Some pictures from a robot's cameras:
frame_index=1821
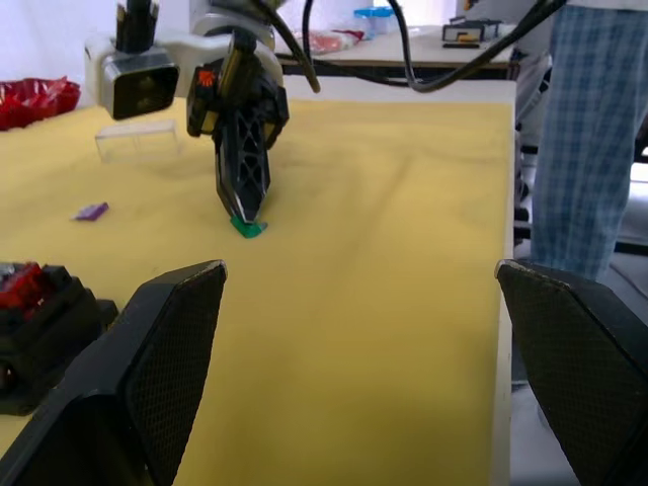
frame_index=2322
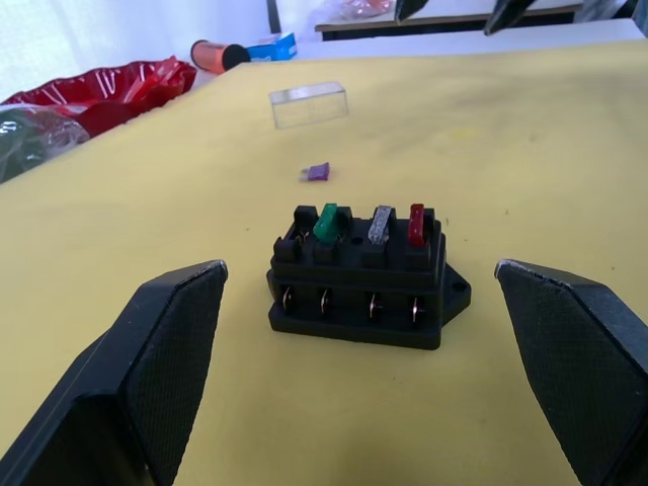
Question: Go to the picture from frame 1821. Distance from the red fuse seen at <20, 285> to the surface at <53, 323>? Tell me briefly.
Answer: It comes to 17mm.

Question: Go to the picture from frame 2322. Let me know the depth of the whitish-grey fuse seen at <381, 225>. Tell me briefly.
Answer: Estimated at 145mm.

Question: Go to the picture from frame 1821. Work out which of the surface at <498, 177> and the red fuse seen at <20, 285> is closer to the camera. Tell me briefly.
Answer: The red fuse seen at <20, 285> is closer.

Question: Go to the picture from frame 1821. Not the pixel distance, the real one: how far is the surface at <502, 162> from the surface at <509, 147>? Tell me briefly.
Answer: My estimate is 36mm.

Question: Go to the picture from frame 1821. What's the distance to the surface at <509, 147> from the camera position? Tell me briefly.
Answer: 321mm or so.

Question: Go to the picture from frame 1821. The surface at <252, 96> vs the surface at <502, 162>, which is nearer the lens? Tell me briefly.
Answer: The surface at <252, 96> sits closer.

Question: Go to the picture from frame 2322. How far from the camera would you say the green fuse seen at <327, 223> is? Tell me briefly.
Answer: I'd estimate 149mm.

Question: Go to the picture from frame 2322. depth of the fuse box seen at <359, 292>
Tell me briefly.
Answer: 146mm, roughly.

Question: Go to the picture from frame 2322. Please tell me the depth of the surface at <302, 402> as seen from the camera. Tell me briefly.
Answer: Roughly 126mm from the viewpoint.

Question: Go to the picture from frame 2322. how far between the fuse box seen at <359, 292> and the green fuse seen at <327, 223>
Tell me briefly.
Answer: It comes to 28mm.

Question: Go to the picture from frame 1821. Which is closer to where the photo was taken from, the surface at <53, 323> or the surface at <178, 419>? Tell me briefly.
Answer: The surface at <178, 419> is nearer the lens.

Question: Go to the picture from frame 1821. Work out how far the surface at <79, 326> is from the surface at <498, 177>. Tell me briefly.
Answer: Close to 256mm.

